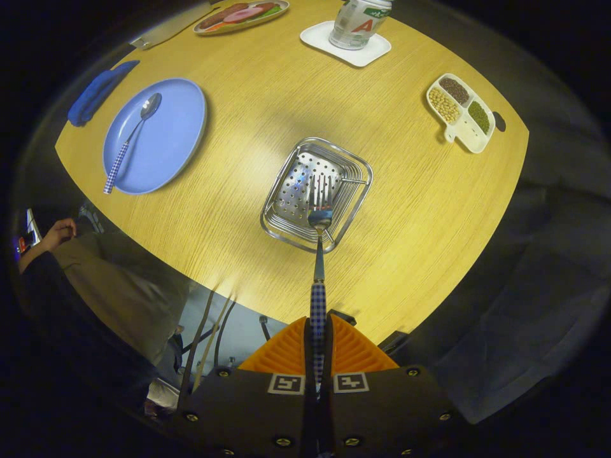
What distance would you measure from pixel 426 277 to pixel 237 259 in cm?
32.6

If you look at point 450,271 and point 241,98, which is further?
point 450,271

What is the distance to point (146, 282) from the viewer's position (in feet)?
1.03

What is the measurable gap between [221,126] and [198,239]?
188 millimetres

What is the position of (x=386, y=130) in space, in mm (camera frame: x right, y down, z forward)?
(114, -166, 255)

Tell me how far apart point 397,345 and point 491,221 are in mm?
372

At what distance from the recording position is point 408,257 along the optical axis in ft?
1.02

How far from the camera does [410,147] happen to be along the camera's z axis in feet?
0.86

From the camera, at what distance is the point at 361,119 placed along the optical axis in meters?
0.25

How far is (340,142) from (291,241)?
16.9 centimetres

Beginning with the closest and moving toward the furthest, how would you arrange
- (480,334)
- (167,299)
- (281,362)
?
(281,362) < (480,334) < (167,299)

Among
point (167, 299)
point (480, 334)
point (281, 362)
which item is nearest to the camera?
point (281, 362)

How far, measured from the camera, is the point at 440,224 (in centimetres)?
29.9

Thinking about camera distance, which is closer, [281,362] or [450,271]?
[281,362]

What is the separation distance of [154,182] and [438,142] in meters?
0.44

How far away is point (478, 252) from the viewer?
324 mm

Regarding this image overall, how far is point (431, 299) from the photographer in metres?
0.34

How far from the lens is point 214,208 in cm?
27.2

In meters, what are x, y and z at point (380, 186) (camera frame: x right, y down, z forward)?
(0.106, -0.071, 0.277)

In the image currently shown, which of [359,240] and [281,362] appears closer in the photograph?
[281,362]

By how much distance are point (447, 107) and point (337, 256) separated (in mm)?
344

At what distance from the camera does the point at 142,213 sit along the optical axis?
0.26 m

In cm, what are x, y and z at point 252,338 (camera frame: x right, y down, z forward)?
(-34.3, 76.9, 109.4)
